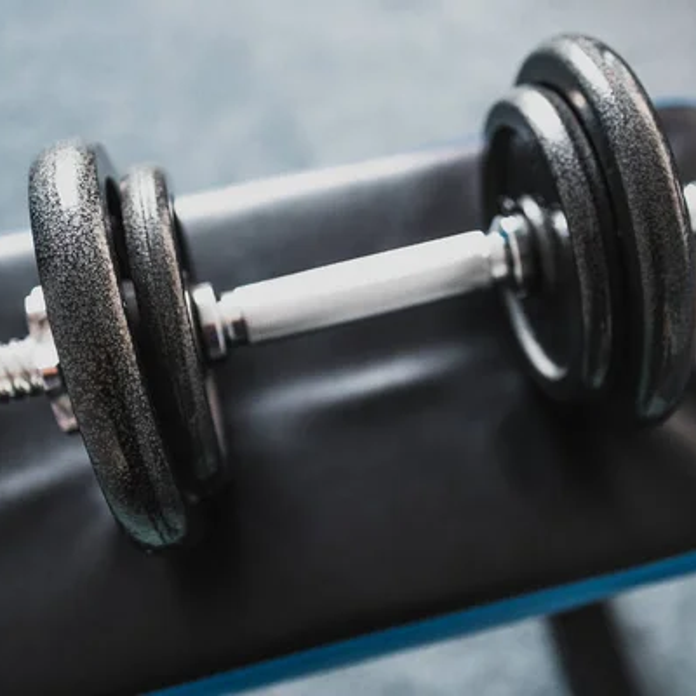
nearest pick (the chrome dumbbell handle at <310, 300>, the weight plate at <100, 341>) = The weight plate
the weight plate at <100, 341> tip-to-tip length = 0.158 meters
